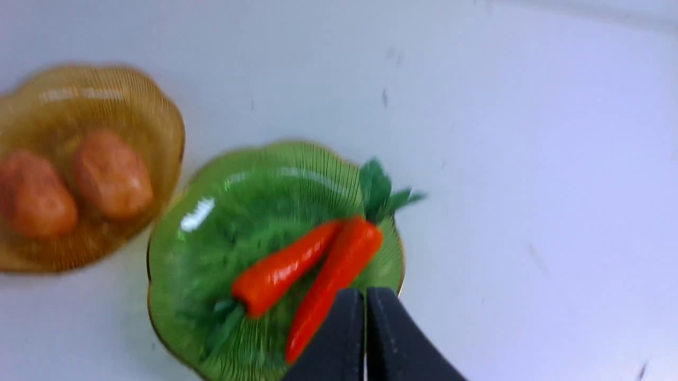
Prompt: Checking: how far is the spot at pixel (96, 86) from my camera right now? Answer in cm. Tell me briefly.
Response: Close to 58.7 centimetres.

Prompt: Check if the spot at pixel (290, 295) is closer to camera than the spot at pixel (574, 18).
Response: Yes

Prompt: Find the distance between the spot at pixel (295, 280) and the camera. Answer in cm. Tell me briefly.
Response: Maybe 50.4 centimetres.

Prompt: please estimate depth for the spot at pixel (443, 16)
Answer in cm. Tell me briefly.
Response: Somewhere near 74.5 centimetres.

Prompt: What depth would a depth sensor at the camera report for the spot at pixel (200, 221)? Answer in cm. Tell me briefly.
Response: Somewhere near 52.5 centimetres.

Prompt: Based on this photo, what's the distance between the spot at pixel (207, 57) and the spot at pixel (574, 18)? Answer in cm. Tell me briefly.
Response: That's roughly 54.4 centimetres.

